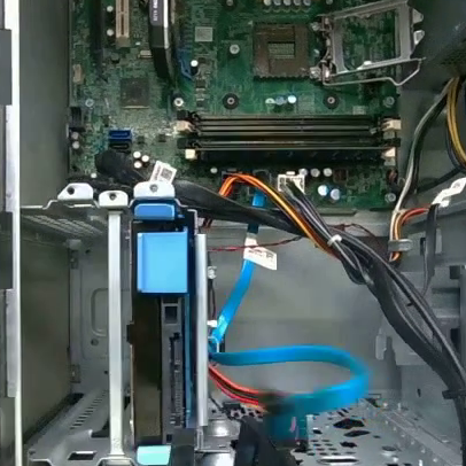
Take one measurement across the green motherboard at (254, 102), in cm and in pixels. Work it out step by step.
Real span ≈ 24.2 cm
Endpoints: (71, 102), (397, 102)
Span in the image = 397 − 71 = 326 px
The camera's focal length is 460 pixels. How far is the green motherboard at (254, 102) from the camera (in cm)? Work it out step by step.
Distance from the camera = focal length × real span / span in the image = 460 × 24.2 / 326 = 34.1 cm
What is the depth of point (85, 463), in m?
0.199
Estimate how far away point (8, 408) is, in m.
0.187
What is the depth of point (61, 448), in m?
0.213
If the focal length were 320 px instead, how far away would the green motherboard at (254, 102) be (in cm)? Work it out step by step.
Distance from the camera = focal length × real span / span in the image = 320 × 24.2 / 326 = 23.8 cm
